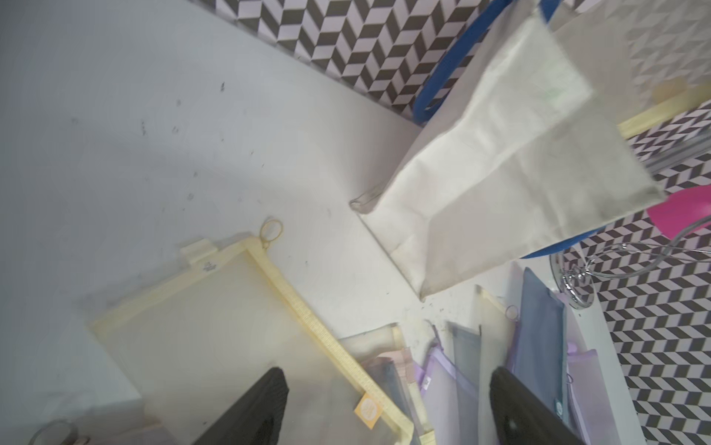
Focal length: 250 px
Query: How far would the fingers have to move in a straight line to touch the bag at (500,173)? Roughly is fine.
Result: ~8 in
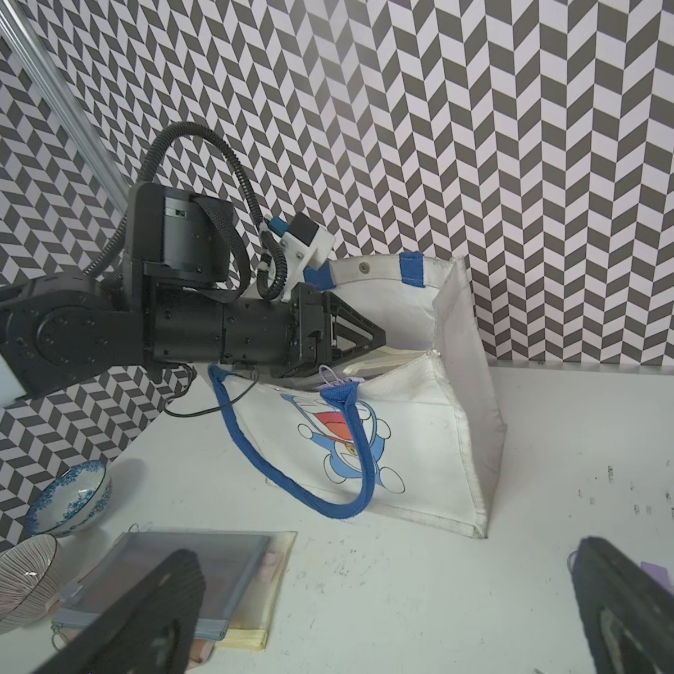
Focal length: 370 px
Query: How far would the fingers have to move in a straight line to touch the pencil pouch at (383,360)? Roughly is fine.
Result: ~9 in
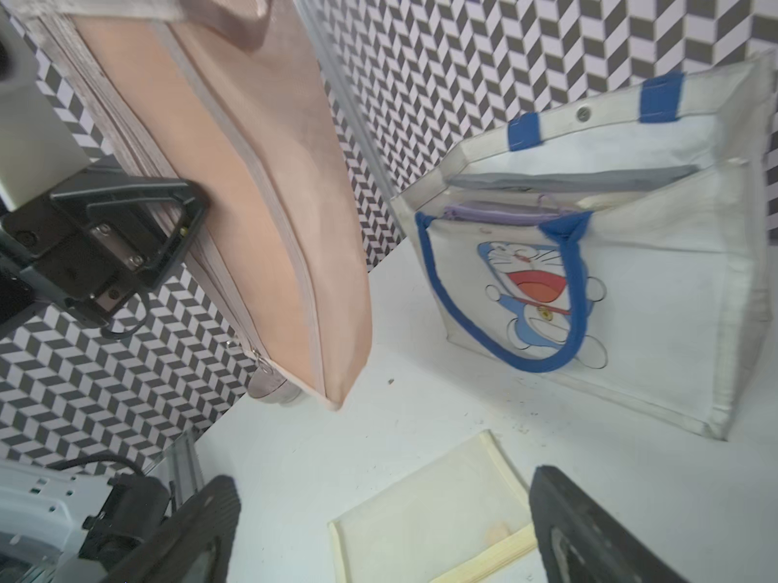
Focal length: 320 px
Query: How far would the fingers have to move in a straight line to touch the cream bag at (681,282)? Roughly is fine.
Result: ~10 in
